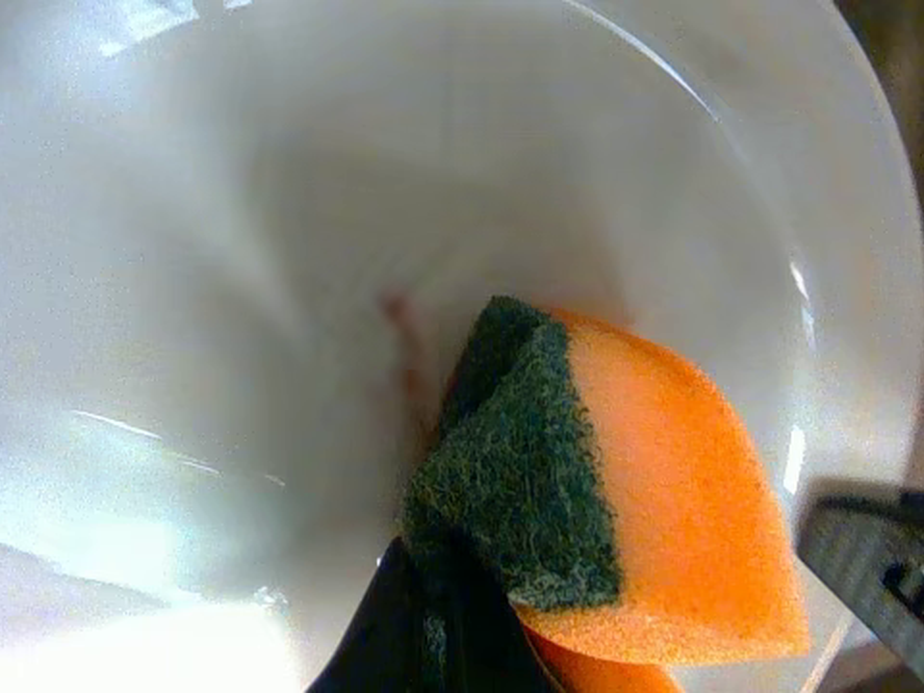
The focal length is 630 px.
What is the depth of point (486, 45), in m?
0.085
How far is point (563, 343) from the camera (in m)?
0.082
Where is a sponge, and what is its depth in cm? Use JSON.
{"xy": [590, 474], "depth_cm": 7.1}
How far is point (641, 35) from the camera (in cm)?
9.4
